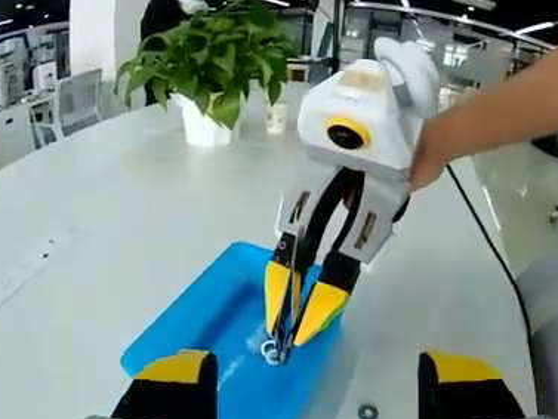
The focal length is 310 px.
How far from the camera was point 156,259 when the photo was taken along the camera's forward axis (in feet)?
1.164

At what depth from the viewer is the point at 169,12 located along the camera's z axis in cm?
128.1

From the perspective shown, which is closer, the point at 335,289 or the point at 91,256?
the point at 335,289

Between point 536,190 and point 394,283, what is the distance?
320.4 cm

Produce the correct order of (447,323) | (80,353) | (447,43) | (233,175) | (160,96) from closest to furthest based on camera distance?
(80,353) → (447,323) → (233,175) → (160,96) → (447,43)

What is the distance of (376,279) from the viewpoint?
33.0cm

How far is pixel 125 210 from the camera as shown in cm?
45.1

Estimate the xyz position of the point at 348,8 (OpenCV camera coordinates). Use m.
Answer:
(1.248, -3.962, 5.099)

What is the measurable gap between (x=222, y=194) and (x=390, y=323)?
329mm

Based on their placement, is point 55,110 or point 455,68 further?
point 455,68

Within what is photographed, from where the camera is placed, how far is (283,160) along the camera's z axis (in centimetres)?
63.0

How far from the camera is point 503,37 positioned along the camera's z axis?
4.024m

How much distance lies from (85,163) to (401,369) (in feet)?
2.418

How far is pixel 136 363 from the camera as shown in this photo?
0.189 meters

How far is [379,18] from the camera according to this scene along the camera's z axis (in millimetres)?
4980

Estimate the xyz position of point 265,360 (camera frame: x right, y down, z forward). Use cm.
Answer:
(-1.4, 12.6, 24.1)

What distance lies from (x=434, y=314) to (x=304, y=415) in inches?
6.71

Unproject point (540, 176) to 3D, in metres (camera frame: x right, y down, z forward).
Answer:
(3.044, -0.404, 2.700)

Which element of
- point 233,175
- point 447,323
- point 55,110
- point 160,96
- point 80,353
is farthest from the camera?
point 55,110

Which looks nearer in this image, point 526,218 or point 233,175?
point 233,175

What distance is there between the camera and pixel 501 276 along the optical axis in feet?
1.047

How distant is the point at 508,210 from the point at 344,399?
99.60 inches

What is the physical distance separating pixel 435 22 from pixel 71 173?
20.383 ft
